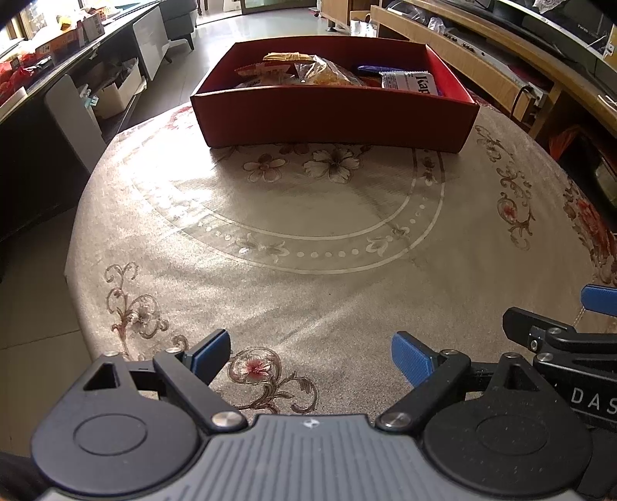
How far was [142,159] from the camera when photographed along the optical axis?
10.63 inches

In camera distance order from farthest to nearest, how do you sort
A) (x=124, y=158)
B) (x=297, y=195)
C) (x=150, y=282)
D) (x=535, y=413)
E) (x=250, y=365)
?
(x=124, y=158)
(x=297, y=195)
(x=150, y=282)
(x=250, y=365)
(x=535, y=413)

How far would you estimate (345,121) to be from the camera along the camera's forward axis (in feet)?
0.79

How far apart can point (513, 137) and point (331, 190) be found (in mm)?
284

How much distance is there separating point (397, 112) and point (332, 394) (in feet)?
0.78

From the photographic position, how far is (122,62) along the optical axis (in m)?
0.62

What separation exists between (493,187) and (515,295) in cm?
12.0

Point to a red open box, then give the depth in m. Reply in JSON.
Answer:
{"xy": [331, 119], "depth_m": 0.240}

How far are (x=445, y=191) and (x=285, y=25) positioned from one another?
1.87 meters

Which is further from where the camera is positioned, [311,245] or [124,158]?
[124,158]

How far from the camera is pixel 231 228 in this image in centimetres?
22.3

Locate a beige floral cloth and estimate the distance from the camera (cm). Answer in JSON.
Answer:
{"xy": [308, 231], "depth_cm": 22.1}

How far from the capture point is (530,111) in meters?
0.32

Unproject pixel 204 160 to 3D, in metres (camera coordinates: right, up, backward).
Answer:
(-0.108, 0.108, -0.261)

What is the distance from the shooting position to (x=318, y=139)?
26.2 cm

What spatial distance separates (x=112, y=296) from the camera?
0.20 m

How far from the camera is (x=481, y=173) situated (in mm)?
253

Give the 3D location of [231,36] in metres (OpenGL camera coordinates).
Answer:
(-0.485, 1.406, -1.265)

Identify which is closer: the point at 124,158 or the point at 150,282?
the point at 150,282
